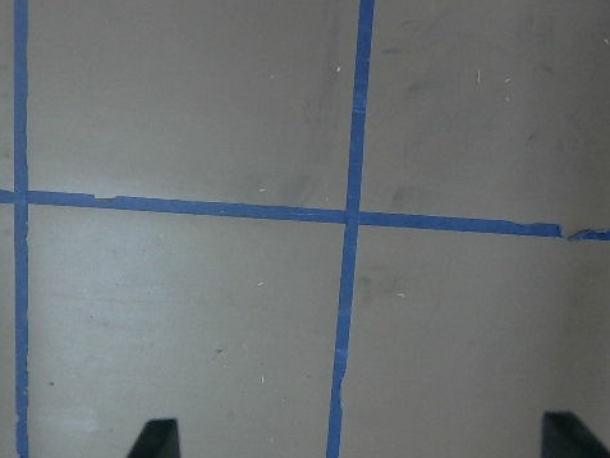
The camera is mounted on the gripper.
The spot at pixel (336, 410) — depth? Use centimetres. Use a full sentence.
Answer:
The spot at pixel (336, 410) lies at roughly 46.2 cm from the camera.
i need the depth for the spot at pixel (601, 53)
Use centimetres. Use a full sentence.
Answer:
The spot at pixel (601, 53) is at a depth of 41.0 cm.
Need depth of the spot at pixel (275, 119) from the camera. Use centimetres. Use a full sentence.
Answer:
The camera sees the spot at pixel (275, 119) at a depth of 42.4 cm.
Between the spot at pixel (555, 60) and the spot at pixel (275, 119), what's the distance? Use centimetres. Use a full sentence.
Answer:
distance from the spot at pixel (555, 60) to the spot at pixel (275, 119) is roughly 20.1 cm
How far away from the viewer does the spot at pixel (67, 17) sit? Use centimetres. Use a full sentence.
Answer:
In camera coordinates, the spot at pixel (67, 17) has a depth of 41.5 cm.
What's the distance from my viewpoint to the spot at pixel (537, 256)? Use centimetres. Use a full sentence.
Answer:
From the viewpoint of this photo, the spot at pixel (537, 256) is 43.7 cm away.
